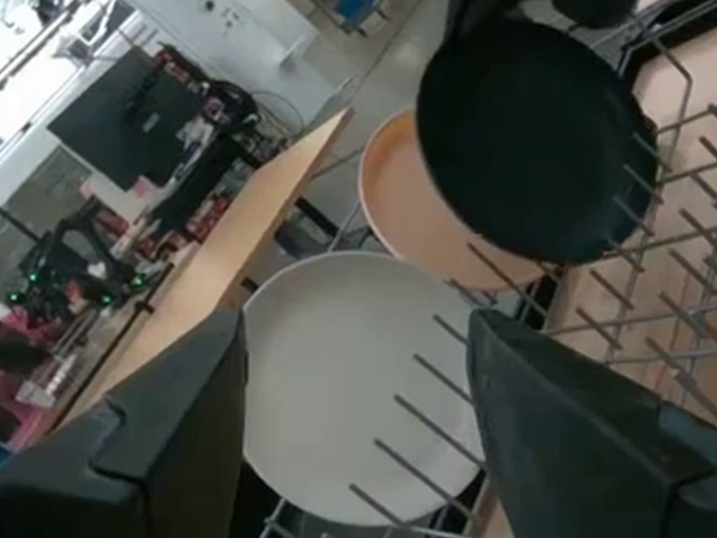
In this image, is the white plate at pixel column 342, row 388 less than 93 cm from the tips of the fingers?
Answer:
yes
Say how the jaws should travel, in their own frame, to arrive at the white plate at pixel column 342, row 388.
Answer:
2.2 cm right, 23.0 cm down and 33.1 cm forward
